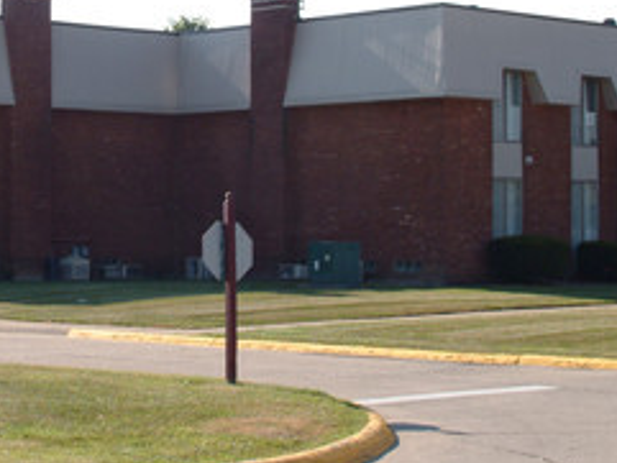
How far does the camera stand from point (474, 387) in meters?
19.7

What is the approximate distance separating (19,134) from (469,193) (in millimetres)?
12346

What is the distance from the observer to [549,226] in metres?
46.4

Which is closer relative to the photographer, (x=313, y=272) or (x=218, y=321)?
(x=218, y=321)

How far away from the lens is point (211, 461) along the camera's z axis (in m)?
12.5

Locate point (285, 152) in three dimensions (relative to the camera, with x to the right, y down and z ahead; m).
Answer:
(-0.62, -2.13, 45.86)

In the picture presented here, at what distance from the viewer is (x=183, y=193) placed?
163 ft

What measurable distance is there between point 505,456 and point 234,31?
35.0 m

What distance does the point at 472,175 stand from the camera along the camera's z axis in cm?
4389

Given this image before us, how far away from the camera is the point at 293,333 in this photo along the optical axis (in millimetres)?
27862

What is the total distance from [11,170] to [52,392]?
3076 cm

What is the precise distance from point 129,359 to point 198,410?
8.26 meters

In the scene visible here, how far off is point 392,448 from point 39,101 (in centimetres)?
3350

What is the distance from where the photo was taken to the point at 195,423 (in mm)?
14453

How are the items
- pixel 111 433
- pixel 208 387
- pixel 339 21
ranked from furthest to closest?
pixel 339 21
pixel 208 387
pixel 111 433

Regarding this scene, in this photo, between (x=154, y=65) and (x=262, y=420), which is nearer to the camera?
(x=262, y=420)

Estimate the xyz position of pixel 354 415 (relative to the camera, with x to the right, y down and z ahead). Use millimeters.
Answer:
(400, 1630, 15346)

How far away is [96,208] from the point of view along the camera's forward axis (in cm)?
4840

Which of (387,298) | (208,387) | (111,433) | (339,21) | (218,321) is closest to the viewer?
(111,433)

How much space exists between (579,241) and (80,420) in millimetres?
34337

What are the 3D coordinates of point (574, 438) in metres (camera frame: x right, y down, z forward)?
(2.28, 1.77, 15.05)

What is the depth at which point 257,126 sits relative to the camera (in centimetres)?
4615
